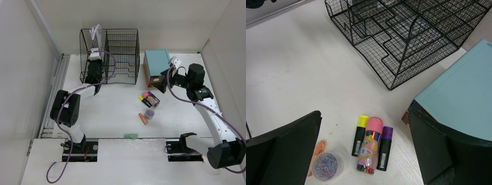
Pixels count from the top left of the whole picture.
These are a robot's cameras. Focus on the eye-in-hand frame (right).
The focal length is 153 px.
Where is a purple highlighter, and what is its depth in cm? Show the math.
Location: (385, 148)
Edges: (380, 170), (388, 126)
Size in the image = sqrt((388 - 380)**2 + (170 - 126)**2) = 45 px
True size ~ 10.3 cm
Depth = focal length * true size / size in the image = 153 * 10.3 / 45 = 35.0 cm
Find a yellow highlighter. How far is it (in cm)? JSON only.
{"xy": [359, 134], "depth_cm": 38.8}
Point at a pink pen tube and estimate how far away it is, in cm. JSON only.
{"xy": [369, 145], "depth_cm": 35.0}
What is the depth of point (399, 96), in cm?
44.6
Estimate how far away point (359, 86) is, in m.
0.463
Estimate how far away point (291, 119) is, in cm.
42.3
